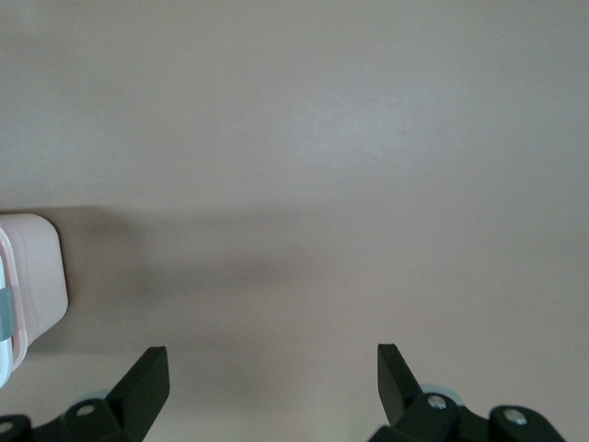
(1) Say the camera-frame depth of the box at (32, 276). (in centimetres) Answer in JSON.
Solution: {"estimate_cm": 51}
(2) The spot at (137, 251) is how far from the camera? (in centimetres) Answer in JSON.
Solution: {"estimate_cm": 61}
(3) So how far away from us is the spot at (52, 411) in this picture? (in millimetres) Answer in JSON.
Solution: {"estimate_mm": 660}
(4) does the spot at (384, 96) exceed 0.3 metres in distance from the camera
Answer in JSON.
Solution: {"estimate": true}
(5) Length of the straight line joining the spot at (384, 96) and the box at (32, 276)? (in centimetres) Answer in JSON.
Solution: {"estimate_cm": 59}
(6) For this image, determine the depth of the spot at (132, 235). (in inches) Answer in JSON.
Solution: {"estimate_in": 24}
